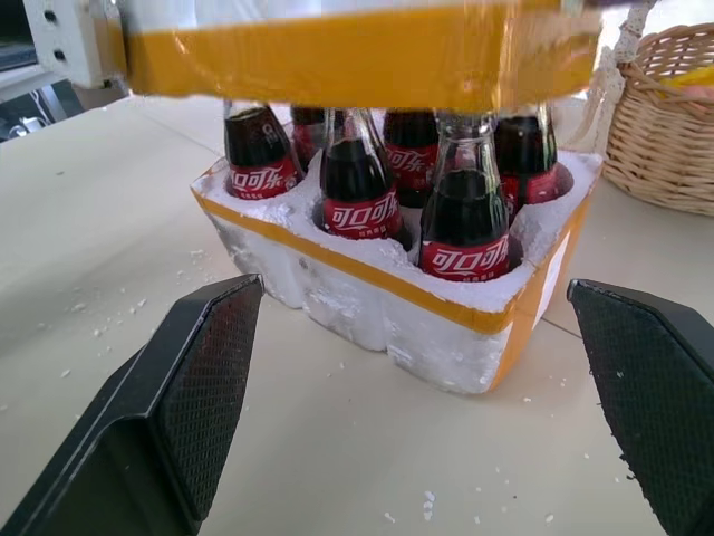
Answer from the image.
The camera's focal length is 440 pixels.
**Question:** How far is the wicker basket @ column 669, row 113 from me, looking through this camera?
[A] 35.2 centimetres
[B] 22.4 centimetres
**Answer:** A

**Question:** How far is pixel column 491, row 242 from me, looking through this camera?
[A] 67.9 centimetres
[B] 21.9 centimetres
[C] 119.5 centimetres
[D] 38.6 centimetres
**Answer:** B

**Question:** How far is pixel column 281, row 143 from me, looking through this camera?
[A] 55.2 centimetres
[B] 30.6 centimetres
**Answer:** B

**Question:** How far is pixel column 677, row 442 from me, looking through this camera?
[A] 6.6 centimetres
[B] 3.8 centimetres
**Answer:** A

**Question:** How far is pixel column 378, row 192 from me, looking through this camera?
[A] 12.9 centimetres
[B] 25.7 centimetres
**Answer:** B

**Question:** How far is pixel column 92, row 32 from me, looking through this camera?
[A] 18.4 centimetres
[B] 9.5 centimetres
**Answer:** A

